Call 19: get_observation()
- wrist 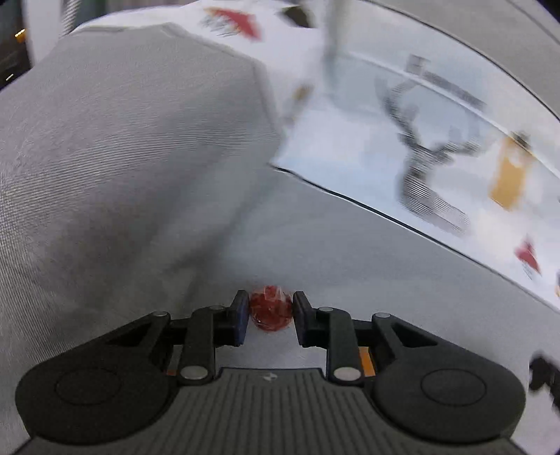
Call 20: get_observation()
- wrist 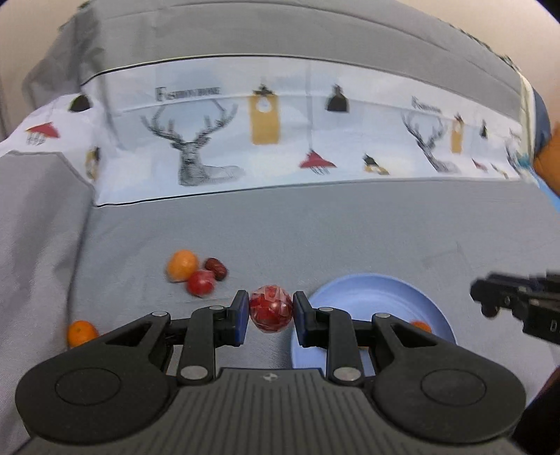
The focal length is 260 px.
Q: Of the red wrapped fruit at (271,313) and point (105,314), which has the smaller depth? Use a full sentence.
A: Checking the red wrapped fruit at (271,313) against point (105,314), the one with less depth is the red wrapped fruit at (271,313).
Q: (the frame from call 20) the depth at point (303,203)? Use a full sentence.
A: From the look of it, point (303,203) is 44 cm from the camera.
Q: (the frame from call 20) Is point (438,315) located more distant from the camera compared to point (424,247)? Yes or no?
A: no
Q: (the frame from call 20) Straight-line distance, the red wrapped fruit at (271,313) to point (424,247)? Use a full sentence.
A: The vector from the red wrapped fruit at (271,313) to point (424,247) has a length of 35 cm.
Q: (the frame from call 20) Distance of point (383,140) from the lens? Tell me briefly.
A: The range from the camera to point (383,140) is 59 cm.
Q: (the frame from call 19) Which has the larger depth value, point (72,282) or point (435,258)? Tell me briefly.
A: For point (72,282) versus point (435,258), the deeper object is point (435,258).
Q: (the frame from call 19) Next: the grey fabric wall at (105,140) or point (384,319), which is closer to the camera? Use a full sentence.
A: Of point (384,319) and the grey fabric wall at (105,140), the one nearer the lens is point (384,319).
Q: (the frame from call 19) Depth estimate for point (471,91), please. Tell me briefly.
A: The range from the camera to point (471,91) is 26 cm.
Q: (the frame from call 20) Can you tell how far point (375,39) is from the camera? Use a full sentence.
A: The estimated depth of point (375,39) from the camera is 46 cm.
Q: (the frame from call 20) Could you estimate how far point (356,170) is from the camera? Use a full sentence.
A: From the look of it, point (356,170) is 54 cm from the camera.
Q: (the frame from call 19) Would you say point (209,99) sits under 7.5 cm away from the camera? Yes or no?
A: no
